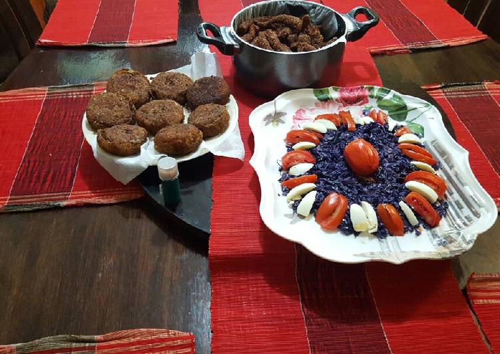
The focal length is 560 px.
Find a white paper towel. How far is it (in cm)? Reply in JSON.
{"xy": [148, 150], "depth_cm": 81.8}
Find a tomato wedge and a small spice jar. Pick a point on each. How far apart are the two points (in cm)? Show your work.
Tomato wedge: pixel (429, 181), depth ≈ 74.9 cm
Small spice jar: pixel (169, 180), depth ≈ 74.3 cm
Difference across the image ≈ 34.9 cm
Depth difference = 74.9 − 74.3 = 0.6 cm
Distance = √(difference across the image² + depth difference²) = √(34.9² + 0.6²) = 34.9 cm
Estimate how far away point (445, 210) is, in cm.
73.6
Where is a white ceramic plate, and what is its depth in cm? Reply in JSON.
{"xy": [150, 143], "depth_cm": 83.4}
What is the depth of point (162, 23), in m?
1.175
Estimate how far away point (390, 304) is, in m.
0.687
